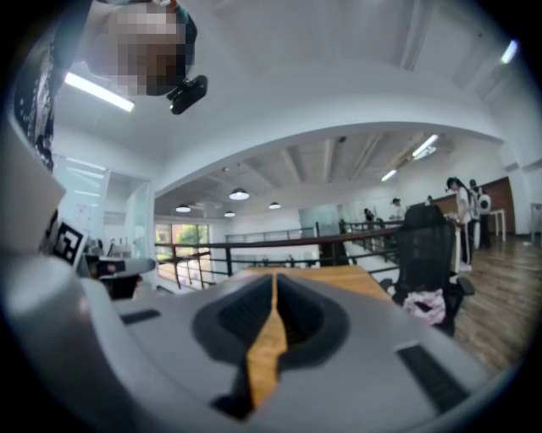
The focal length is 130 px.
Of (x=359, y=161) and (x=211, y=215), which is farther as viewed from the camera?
(x=211, y=215)

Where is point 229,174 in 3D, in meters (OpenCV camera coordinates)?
(-1.883, -1.683, 5.180)

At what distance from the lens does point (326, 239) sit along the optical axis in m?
1.169

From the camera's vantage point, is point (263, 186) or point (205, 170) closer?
point (205, 170)

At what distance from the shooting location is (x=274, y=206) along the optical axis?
21.002 ft

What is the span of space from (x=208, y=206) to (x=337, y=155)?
5.887 m

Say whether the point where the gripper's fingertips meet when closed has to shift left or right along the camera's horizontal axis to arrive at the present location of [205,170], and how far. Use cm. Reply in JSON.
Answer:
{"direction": "left", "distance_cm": 108.9}

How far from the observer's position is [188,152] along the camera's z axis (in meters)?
2.007

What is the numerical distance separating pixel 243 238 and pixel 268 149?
5.942 metres

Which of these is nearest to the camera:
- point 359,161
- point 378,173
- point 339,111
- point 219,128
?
point 339,111

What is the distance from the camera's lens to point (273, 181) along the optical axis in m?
6.293

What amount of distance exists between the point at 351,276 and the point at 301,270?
390mm

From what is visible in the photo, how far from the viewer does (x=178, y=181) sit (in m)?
2.021

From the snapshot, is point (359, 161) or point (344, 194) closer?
point (359, 161)

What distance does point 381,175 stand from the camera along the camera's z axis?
500.7 cm

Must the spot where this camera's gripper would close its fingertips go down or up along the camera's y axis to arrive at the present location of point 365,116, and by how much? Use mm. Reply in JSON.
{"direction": "up", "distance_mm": 1160}

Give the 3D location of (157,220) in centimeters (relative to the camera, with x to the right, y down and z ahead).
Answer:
(-515.0, 29.1, 452.1)

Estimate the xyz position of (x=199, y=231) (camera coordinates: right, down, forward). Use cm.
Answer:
(-416.8, 98.4, 652.5)

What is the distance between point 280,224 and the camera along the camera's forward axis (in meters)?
6.406

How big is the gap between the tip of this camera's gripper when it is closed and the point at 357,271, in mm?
935

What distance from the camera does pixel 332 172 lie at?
547.9 centimetres

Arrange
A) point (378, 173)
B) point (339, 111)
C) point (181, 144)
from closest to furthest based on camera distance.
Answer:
point (339, 111), point (181, 144), point (378, 173)

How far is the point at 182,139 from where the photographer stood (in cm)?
217.7

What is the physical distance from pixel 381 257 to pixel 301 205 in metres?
4.353

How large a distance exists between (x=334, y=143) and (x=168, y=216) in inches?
285.08

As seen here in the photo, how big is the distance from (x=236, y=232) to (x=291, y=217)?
127.35 inches

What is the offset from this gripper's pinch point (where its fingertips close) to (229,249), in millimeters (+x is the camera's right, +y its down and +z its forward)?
(-565, 399, 1443)
